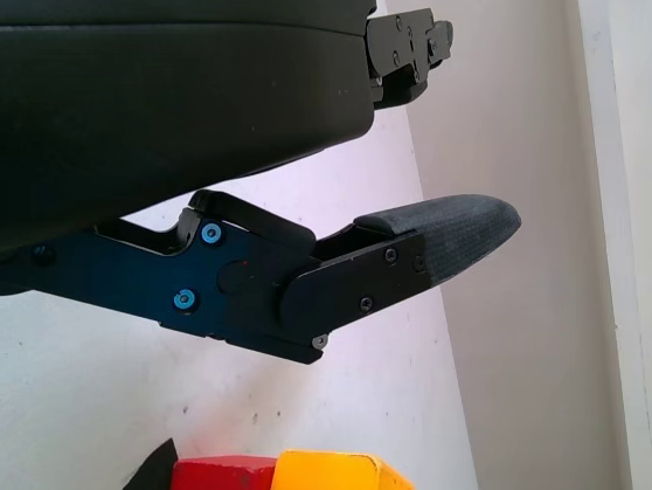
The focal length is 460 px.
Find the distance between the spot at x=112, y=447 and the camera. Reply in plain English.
About 16.7 cm from the camera.
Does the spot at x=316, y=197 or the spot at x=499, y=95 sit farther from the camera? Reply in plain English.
It would be the spot at x=499, y=95.
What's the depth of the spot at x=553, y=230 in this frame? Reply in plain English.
It's 48.2 cm away.
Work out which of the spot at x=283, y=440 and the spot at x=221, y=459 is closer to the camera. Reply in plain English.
The spot at x=221, y=459 is nearer the lens.
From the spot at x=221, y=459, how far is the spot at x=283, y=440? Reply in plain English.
My estimate is 6.6 cm.
